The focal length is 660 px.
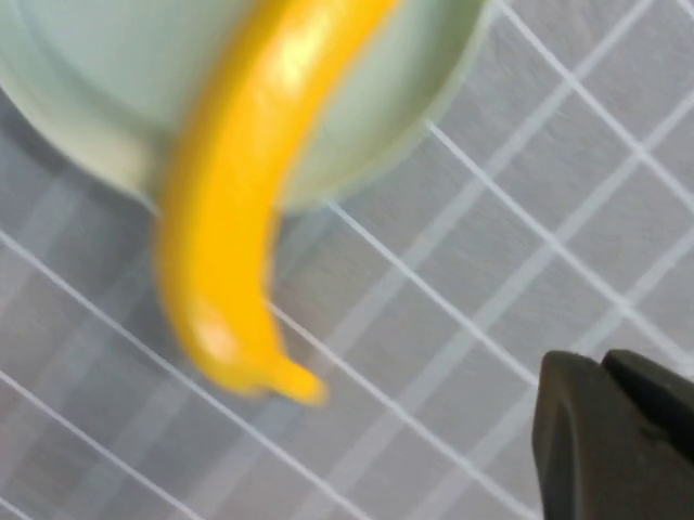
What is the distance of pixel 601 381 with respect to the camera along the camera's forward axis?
10.0 cm

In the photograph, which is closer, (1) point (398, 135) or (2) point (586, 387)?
(2) point (586, 387)

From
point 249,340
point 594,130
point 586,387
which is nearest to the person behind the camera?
point 586,387

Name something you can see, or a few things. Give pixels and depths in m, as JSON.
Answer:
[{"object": "banana", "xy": [233, 217], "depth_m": 0.210}, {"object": "plate", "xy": [99, 65], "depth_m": 0.255}]

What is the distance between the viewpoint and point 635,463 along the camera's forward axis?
0.075m

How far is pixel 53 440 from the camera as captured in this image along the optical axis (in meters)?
0.291

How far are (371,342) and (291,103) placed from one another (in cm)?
11.3

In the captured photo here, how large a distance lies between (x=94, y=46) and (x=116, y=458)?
0.569 feet

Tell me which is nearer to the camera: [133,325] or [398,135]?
[398,135]

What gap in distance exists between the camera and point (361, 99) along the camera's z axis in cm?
25.6

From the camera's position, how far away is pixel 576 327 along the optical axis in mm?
276

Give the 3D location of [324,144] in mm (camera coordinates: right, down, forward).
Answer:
(-7, -51, 256)

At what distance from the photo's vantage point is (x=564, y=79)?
10.06 inches

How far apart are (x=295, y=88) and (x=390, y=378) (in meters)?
0.133

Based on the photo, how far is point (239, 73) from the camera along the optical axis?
8.03 inches

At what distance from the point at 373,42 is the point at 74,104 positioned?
4.57 inches

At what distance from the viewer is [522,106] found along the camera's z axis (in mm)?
258

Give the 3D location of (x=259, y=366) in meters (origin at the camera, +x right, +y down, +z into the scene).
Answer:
(-0.031, 0.034, 0.240)
